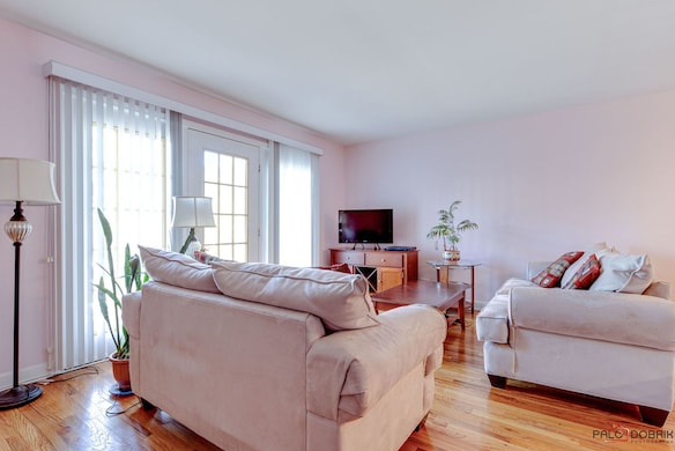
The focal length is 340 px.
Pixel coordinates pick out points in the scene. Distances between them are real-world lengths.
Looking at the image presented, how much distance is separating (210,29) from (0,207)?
1.75m

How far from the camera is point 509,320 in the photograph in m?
2.14

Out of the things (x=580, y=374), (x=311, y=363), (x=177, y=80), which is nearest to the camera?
(x=311, y=363)

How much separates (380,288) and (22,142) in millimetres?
3635

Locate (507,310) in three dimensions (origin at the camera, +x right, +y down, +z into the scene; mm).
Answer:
(1084, 540, 2204)

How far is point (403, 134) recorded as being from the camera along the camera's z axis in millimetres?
4765

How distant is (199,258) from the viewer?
2.12 m

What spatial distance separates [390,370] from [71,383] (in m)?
2.24

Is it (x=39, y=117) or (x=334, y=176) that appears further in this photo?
(x=334, y=176)

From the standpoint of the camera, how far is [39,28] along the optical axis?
2215 mm

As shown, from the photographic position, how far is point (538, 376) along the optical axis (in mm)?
2082

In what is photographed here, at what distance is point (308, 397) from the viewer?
1.18m

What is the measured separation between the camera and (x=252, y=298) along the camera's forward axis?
1.41 m

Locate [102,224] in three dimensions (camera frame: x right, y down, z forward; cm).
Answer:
(-159, 0, 229)

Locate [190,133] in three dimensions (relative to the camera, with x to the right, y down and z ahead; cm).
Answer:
(-140, -87, 321)

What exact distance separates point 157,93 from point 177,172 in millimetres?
685

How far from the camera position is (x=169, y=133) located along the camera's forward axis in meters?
2.99

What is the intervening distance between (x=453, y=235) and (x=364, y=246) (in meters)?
1.33

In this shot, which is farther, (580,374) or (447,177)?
(447,177)

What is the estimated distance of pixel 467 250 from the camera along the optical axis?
14.4 ft

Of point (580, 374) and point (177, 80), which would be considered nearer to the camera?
point (580, 374)

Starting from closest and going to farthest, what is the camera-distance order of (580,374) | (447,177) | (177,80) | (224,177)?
(580,374) → (177,80) → (224,177) → (447,177)

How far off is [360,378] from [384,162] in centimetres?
424
